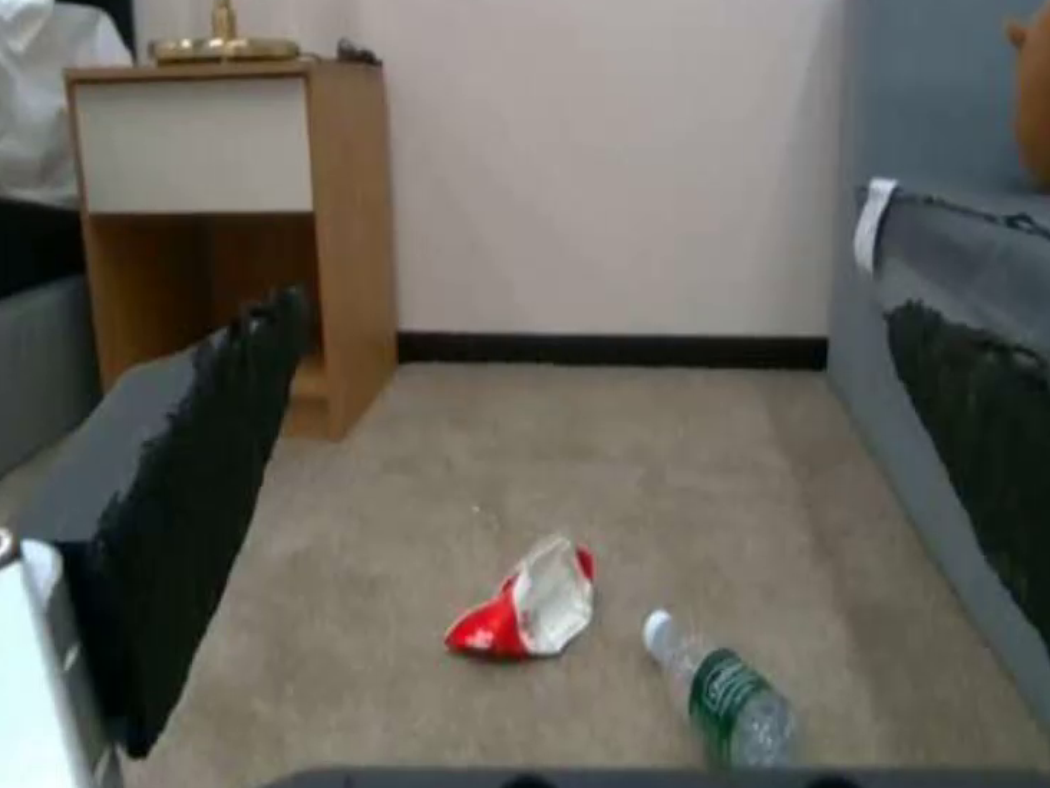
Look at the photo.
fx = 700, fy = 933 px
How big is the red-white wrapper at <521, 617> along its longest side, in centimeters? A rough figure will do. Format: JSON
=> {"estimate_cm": 14}
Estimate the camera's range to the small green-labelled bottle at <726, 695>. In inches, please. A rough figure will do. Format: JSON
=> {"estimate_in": 22}
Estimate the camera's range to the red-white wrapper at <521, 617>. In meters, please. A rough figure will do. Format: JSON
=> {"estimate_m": 0.69}
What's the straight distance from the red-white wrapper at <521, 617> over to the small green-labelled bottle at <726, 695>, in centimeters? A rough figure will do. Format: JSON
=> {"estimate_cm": 21}
